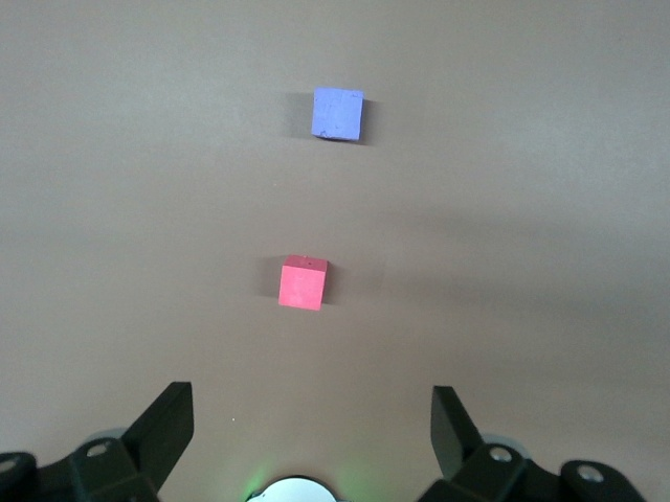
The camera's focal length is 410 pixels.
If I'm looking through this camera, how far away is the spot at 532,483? About 0.100 m
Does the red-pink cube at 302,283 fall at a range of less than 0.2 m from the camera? No
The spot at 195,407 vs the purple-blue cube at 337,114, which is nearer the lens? The purple-blue cube at 337,114
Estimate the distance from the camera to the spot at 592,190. About 0.584 m
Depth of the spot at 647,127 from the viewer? About 0.562 m
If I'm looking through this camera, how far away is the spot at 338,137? About 0.519 m
